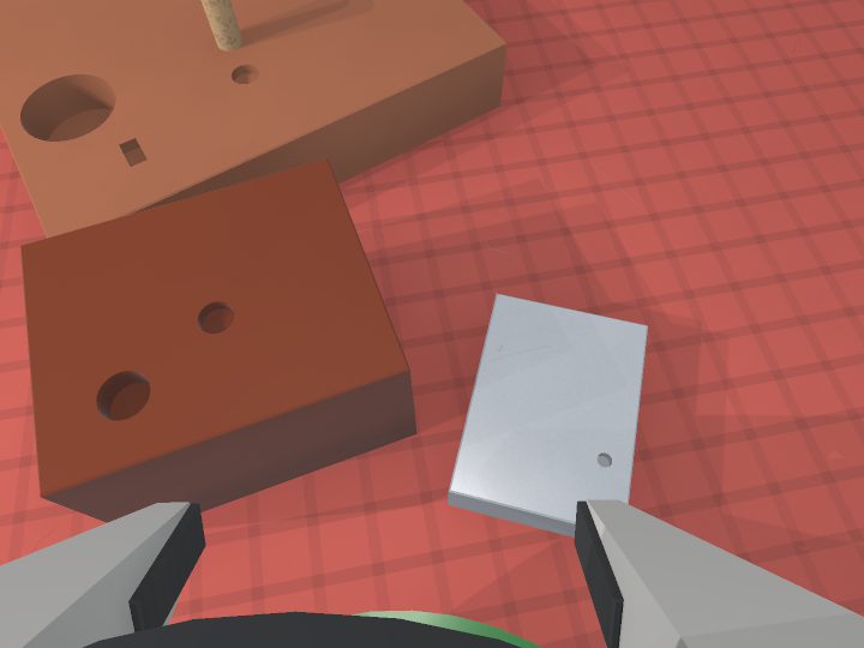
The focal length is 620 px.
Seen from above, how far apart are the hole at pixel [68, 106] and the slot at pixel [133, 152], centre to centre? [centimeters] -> 3.4
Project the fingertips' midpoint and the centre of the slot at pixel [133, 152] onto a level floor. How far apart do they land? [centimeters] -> 15.5
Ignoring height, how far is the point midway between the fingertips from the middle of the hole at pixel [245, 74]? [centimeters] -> 17.2
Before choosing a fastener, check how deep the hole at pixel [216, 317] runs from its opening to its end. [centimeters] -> 0.3
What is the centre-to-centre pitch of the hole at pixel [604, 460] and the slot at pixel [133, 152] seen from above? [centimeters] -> 17.7
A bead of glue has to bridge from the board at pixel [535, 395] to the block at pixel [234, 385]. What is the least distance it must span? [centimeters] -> 1.4
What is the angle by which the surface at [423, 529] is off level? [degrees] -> 0
